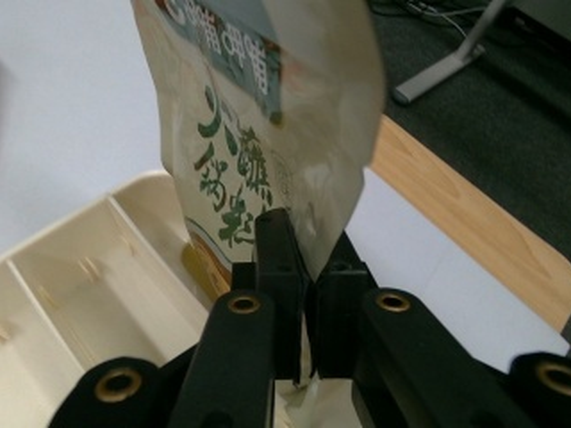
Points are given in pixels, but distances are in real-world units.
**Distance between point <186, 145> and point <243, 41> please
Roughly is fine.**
77 mm

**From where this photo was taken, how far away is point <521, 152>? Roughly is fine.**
1351 mm

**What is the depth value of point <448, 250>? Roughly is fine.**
271 mm

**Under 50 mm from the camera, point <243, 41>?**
no

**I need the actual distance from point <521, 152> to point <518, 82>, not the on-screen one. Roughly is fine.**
363 mm

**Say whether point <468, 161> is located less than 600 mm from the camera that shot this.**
no

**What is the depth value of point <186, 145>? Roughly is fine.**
147 mm

